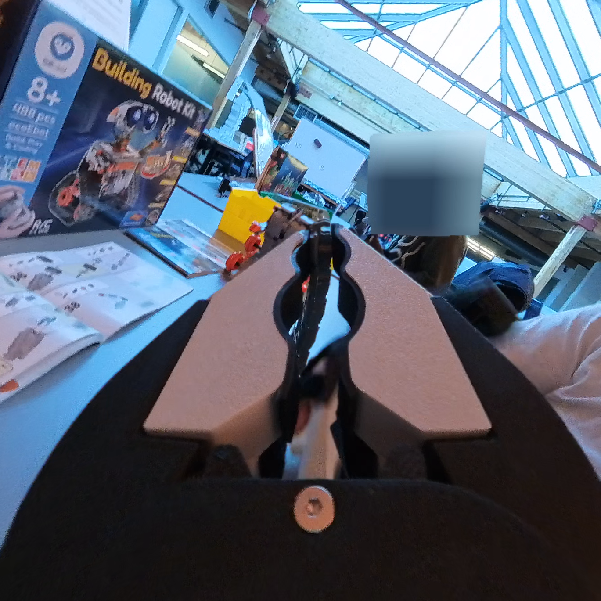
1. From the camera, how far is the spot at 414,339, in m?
0.082
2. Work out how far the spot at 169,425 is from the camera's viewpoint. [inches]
2.8
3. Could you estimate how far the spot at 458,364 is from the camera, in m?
0.076
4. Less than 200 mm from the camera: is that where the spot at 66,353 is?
No
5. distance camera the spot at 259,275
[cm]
10.5
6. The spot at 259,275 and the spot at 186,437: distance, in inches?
2.0
